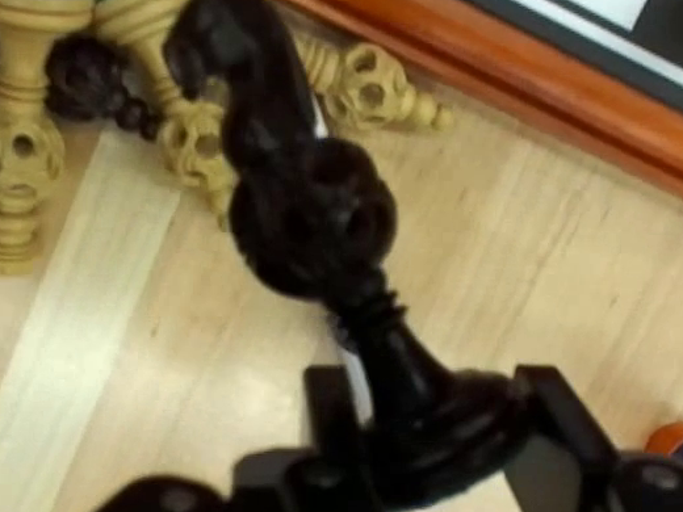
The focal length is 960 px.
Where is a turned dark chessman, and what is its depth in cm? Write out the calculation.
Pixel: (313, 213)
Edges: (259, 277), (393, 200)
Apparent span = sqrt((393 - 259)^2 + (277 - 200)^2) = 155 px
Actual span ≈ 2.4 cm
Depth = focal length * actual span / apparent span = 960 * 2.4 / 155 = 14.9 cm
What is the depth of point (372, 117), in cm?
24.6
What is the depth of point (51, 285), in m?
0.266
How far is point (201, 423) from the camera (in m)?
0.278
